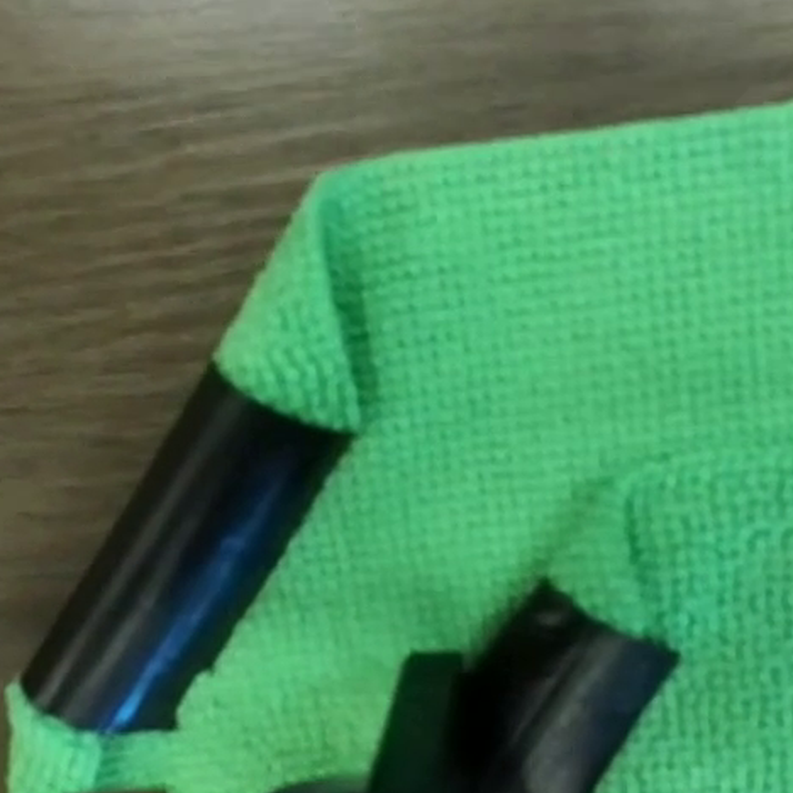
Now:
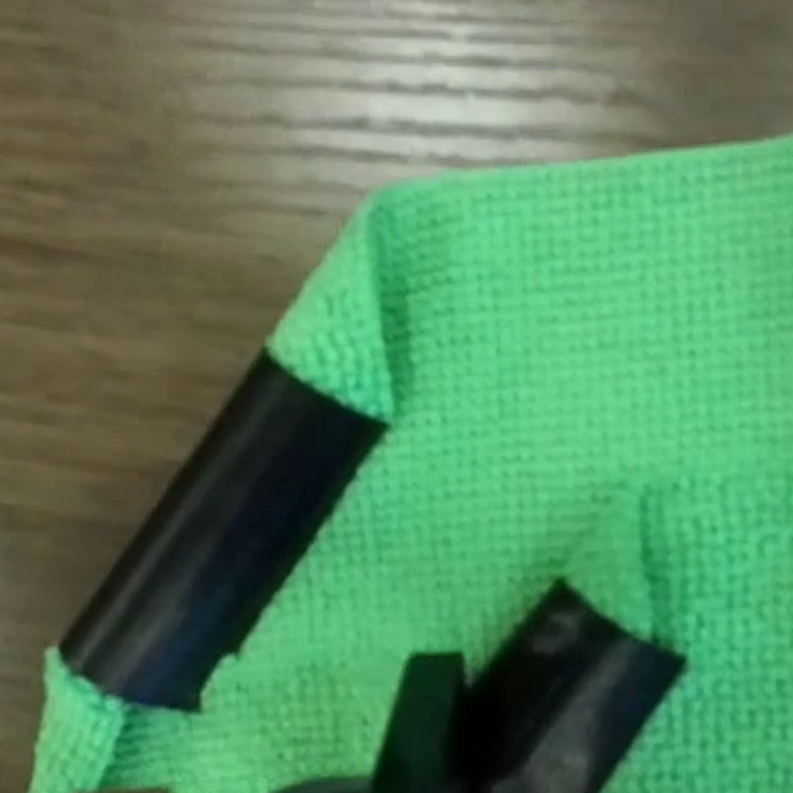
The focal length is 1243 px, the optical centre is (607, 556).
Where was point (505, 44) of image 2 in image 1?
out of view
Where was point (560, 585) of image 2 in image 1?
moved
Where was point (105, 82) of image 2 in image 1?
out of view
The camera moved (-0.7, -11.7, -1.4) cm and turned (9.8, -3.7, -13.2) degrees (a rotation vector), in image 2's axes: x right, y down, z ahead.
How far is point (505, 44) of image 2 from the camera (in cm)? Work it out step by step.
Match in image 1: out of view, so can't triangulate
Depth ~ 16.5 cm
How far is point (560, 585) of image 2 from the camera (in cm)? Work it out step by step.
Match in image 1: it moved, so can't triangulate
Depth ~ 15.6 cm
